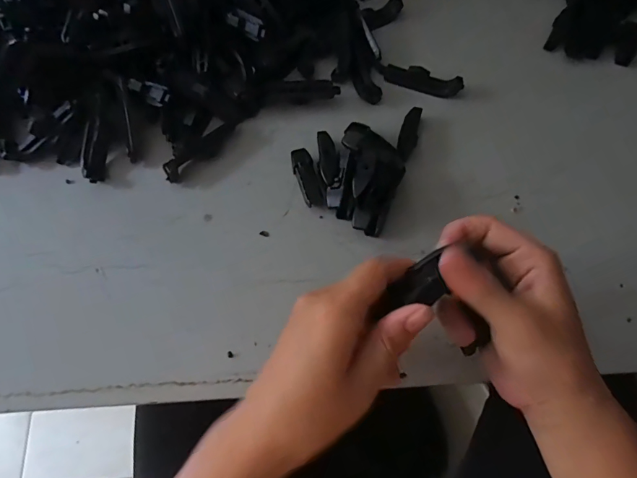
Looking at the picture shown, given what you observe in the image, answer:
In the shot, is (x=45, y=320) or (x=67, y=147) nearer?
(x=45, y=320)

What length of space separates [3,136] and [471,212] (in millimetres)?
386

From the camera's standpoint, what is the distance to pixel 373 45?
0.395 metres

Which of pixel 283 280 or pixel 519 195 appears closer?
pixel 283 280

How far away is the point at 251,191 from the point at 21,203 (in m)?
0.180

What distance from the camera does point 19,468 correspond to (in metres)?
0.757

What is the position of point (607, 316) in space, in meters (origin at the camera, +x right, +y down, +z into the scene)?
(0.220, 0.059, 0.318)

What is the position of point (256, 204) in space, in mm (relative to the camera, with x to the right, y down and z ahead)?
(-51, -28, 339)

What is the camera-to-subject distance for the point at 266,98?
36.4cm

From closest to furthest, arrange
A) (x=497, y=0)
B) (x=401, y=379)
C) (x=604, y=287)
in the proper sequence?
(x=401, y=379) < (x=604, y=287) < (x=497, y=0)

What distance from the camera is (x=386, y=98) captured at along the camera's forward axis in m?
0.377

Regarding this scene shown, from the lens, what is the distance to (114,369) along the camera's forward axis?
0.289m

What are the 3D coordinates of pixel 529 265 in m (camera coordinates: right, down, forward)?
(0.117, 0.015, 0.232)

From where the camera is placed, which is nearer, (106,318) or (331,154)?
(106,318)

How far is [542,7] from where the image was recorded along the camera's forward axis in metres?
0.437

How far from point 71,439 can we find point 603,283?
89.7cm

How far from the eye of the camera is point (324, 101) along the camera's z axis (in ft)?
1.217

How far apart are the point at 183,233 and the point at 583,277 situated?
31.5 cm

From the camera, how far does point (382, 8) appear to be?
413 millimetres

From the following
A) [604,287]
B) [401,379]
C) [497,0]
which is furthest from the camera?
[497,0]

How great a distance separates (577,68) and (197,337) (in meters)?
0.431

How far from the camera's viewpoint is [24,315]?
294 mm

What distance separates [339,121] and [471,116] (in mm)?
117
